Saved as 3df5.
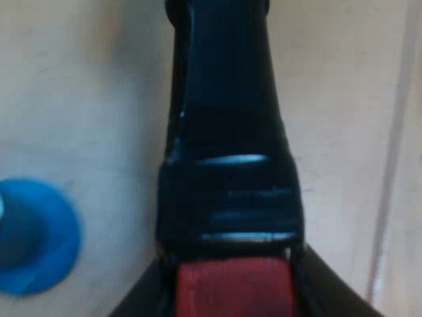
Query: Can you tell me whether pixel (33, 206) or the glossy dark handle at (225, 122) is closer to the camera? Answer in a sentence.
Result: Of pixel (33, 206) and the glossy dark handle at (225, 122), the camera is closer to the glossy dark handle at (225, 122).
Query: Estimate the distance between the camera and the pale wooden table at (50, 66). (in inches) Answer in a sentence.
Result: Measured from the camera, the pale wooden table at (50, 66) is 9.4 in away.
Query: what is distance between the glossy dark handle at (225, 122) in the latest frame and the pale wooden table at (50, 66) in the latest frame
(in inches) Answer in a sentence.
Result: The segment joining the glossy dark handle at (225, 122) in the latest frame and the pale wooden table at (50, 66) in the latest frame has a length of 6.7 in.
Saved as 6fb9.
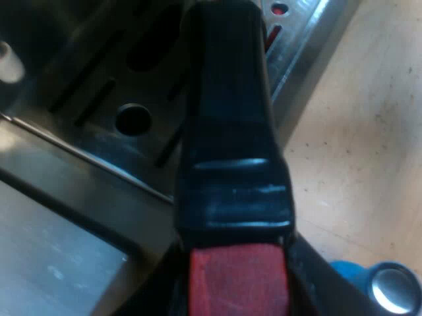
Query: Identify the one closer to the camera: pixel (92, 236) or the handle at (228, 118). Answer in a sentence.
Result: When pixel (92, 236) and the handle at (228, 118) are compared by distance to the camera, the closer is the handle at (228, 118).
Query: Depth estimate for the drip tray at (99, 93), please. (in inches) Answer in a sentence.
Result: The range from the camera to the drip tray at (99, 93) is 8.5 in.
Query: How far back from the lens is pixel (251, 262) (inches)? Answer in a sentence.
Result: Along the camera's viewing axis, pixel (251, 262) is 3.4 in out.
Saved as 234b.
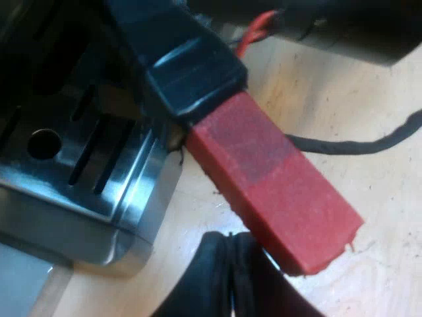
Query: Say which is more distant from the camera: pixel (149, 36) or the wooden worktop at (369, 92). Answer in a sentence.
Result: Looking at pixel (149, 36) and the wooden worktop at (369, 92), the one further back is the wooden worktop at (369, 92).
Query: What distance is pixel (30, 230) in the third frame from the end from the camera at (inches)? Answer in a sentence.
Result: The estimated depth of pixel (30, 230) in the third frame from the end from the camera is 7.4 in.
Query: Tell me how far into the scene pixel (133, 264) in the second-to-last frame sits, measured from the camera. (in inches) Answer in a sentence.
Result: The camera is separated from pixel (133, 264) in the second-to-last frame by 7.4 in.
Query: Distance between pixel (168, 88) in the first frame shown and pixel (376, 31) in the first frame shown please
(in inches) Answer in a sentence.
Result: A string stretched from pixel (168, 88) in the first frame shown to pixel (376, 31) in the first frame shown would measure 4.6 in.
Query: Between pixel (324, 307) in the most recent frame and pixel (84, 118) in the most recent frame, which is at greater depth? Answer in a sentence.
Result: Between pixel (84, 118) in the most recent frame and pixel (324, 307) in the most recent frame, the one that lies farther from the camera is pixel (324, 307) in the most recent frame.
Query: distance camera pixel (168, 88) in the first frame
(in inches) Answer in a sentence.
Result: In camera coordinates, pixel (168, 88) in the first frame has a depth of 9.6 in.
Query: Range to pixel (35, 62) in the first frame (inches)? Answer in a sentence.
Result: Seen from the camera, pixel (35, 62) in the first frame lies at a depth of 9.4 in.
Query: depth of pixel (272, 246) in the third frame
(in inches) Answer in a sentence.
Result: Pixel (272, 246) in the third frame has a depth from the camera of 4.1 in.
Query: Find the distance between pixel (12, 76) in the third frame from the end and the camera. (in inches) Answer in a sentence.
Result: The scene depth at pixel (12, 76) in the third frame from the end is 9.3 in.
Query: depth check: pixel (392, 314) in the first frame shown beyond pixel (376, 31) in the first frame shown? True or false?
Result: false
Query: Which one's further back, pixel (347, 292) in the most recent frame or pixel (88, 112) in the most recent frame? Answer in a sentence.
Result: Comparing pixel (88, 112) in the most recent frame and pixel (347, 292) in the most recent frame, the more distant object is pixel (347, 292) in the most recent frame.
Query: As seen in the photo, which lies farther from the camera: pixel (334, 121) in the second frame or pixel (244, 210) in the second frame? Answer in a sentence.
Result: Ranking pixel (334, 121) in the second frame and pixel (244, 210) in the second frame by depth, the farther comes out as pixel (334, 121) in the second frame.
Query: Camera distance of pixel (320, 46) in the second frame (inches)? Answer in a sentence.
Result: The photo places pixel (320, 46) in the second frame at a depth of 9.6 in.
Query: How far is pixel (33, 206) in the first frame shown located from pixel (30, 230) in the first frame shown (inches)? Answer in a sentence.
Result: The Euclidean distance from pixel (33, 206) in the first frame shown to pixel (30, 230) in the first frame shown measures 0.6 in.
